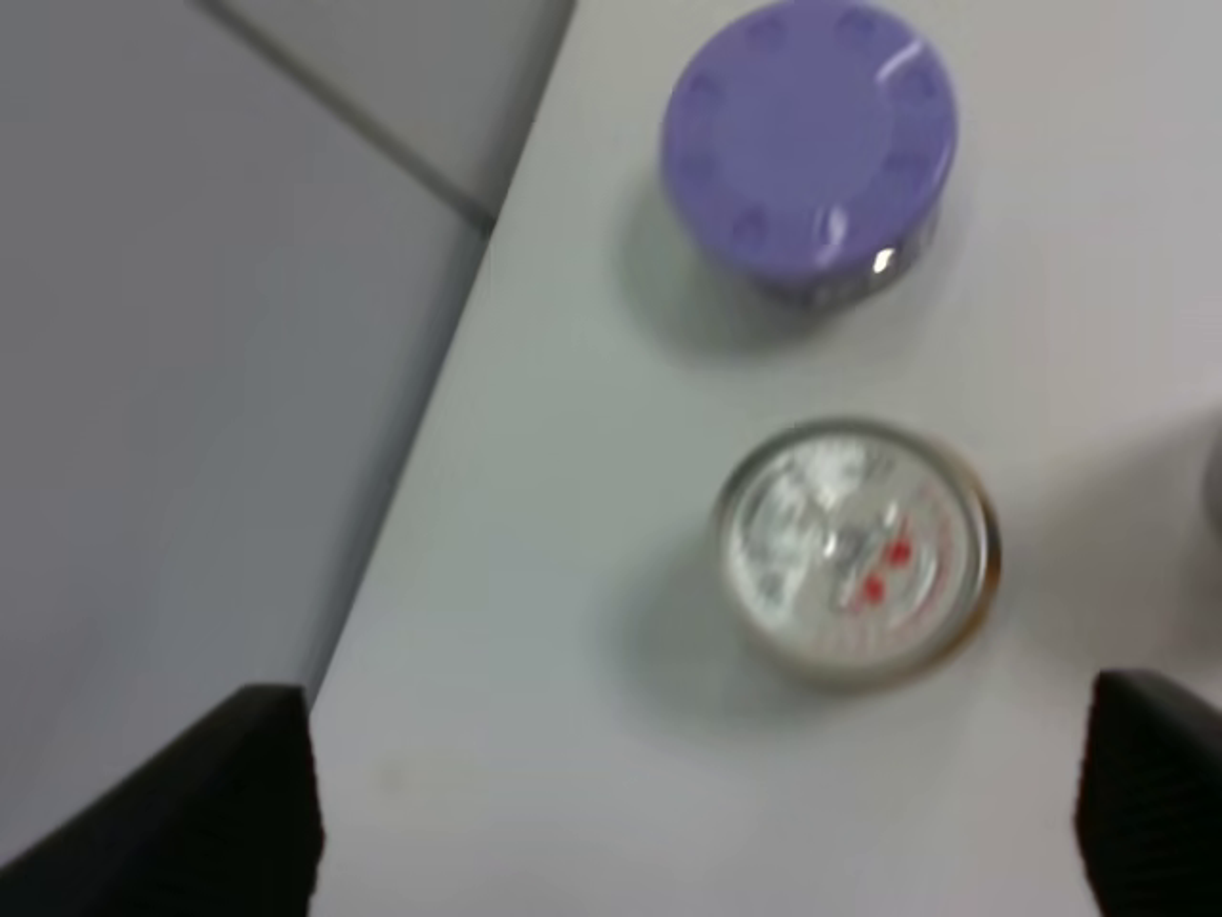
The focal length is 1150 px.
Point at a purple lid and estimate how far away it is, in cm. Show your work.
Location: (806, 140)
Opposite edges: (685, 67), (934, 213)
Size in the image = √((934 − 685)² + (213 − 67)²) = 289 px
Physical size ≈ 7.5 cm
Depth = focal length × physical size / size in the image = 1150 × 7.5 / 289 = 29.8 cm
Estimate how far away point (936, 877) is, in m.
0.31
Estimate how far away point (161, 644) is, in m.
0.33
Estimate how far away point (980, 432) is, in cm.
32.2
